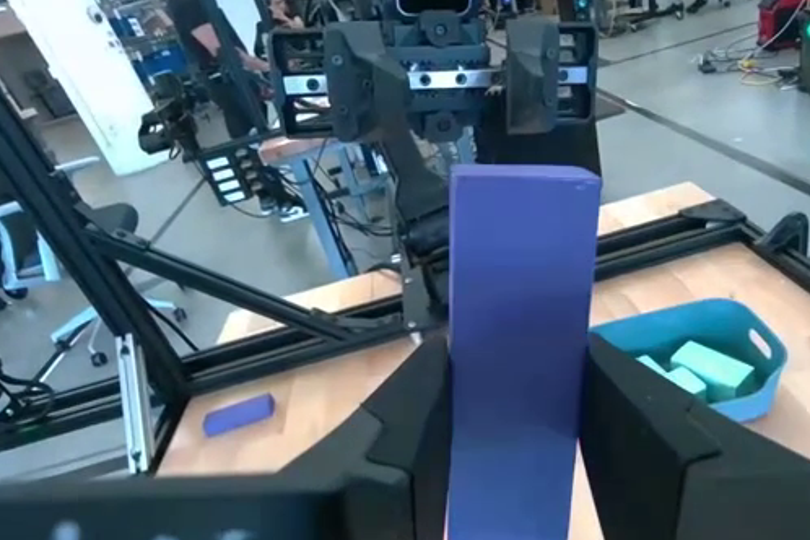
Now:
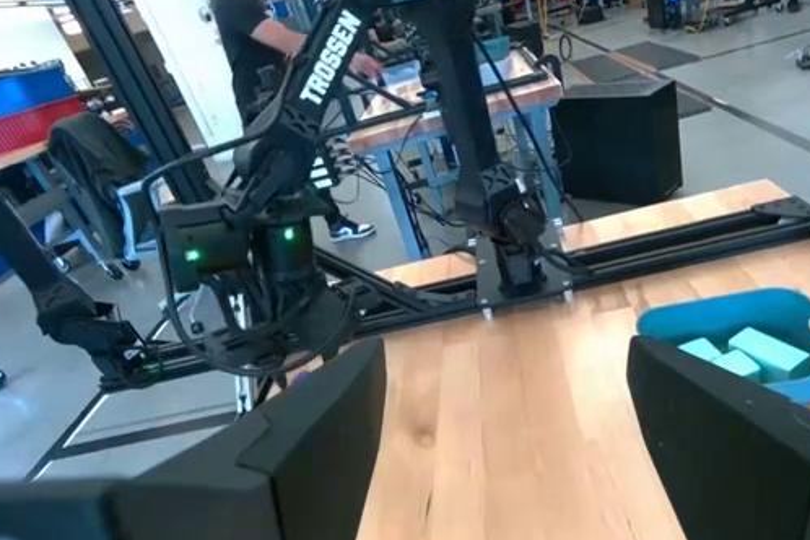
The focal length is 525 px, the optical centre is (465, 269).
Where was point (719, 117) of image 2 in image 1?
[633, 119]
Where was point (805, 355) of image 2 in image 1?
[749, 368]
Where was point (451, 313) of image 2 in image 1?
[376, 339]
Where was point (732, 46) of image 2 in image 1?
[639, 51]
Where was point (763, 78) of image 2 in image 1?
[670, 82]
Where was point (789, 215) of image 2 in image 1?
[716, 218]
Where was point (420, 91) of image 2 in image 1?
hidden
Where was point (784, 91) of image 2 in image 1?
[689, 94]
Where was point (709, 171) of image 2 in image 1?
[629, 173]
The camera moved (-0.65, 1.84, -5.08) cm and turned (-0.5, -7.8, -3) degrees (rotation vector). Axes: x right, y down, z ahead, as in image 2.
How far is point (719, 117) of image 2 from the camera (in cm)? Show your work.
In image 1: (633, 119)
Lens distortion: small
Corrected for the turn = (633, 119) rotated by (0.5, 7.8, 3) degrees = (725, 117)
Disparity in x = 725 - 719 = 6 px, too small to triangulate
Depth: about 333.4 cm
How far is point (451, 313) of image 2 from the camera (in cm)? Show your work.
In image 1: (376, 339)
Lens distortion: small
Corrected for the turn = (376, 339) rotated by (0.5, 7.8, 3) degrees = (445, 331)
Disparity in y = 331 - 313 = 18 px
Pixels from centre = 331 - 269 = 62 px
Depth = (focal length * move down - pixels from centre * move ahead) / disparity = (525 * 1.84 - 62 * (-5.08)) / 18 = (966 - (-314.96)) / 18 = 1280.96 / 18 = 71.2 cm
